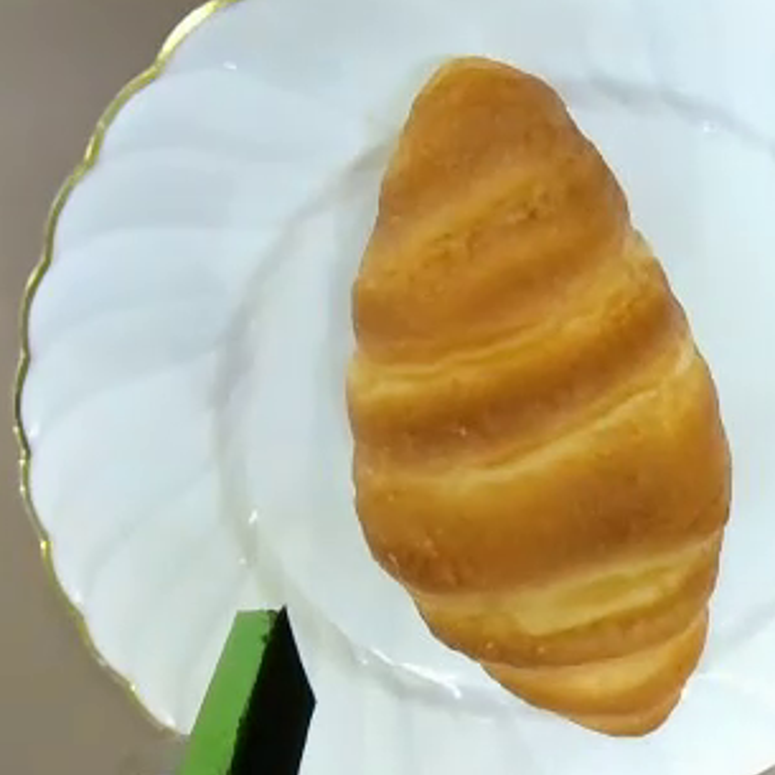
### Hooking the croissant and towing it rightward across the picture would take it which way, away from the centre or toward the centre?
(1) away from the centre
(2) toward the centre
1

### Suppose someone pokes the croissant so it slides right in the picture; does it go away from the centre or toward the centre of the frame?
(1) away from the centre
(2) toward the centre
1

